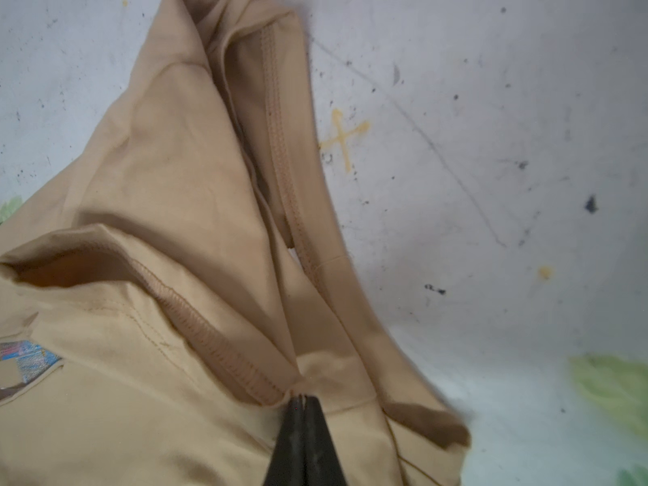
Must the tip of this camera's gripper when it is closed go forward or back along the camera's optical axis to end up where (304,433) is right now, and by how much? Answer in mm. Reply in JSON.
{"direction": "back", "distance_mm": 21}

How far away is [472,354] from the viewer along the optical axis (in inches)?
4.63

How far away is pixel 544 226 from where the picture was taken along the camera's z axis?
0.362ft

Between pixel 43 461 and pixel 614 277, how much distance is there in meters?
0.349

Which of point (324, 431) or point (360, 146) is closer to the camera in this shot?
point (324, 431)

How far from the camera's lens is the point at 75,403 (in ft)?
0.543

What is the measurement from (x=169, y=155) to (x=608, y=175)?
6.64 inches

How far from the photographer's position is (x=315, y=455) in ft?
0.208

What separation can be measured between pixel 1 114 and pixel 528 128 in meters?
0.321

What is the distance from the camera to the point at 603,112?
10.5 cm

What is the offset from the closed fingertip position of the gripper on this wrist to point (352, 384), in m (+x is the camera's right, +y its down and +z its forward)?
(0.020, 0.004, 0.028)

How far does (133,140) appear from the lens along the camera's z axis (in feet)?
0.385

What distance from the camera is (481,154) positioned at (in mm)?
114

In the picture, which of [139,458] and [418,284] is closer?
[418,284]

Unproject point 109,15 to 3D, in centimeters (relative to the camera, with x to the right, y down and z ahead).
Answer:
(-12.6, -12.4, 15.6)

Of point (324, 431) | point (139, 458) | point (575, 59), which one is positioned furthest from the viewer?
point (139, 458)

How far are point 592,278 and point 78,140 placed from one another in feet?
0.895

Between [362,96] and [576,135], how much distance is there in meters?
0.079

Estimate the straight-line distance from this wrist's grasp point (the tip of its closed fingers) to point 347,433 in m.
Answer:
0.043

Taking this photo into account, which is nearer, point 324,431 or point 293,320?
point 324,431

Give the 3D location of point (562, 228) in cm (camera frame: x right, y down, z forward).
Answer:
(8.8, -0.5, 10.9)

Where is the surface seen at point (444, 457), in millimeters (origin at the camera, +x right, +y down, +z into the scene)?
(49, 83, 113)

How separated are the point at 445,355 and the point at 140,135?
0.161 m

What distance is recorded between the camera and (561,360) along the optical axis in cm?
11.1

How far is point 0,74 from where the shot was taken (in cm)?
18.2

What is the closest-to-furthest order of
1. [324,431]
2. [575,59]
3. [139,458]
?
[324,431] → [575,59] → [139,458]

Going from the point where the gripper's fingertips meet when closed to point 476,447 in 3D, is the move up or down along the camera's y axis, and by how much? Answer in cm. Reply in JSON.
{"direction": "down", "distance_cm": 2.7}
